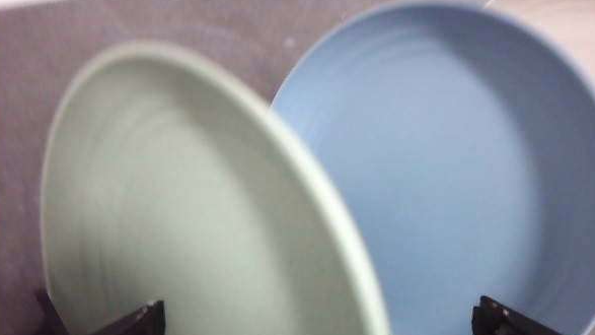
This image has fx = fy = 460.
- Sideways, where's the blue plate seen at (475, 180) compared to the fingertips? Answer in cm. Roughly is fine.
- right 8 cm
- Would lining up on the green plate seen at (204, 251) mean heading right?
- nope
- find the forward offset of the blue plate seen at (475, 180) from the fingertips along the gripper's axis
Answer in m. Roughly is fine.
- about 0.11 m
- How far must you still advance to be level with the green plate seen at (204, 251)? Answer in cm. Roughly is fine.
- about 6 cm
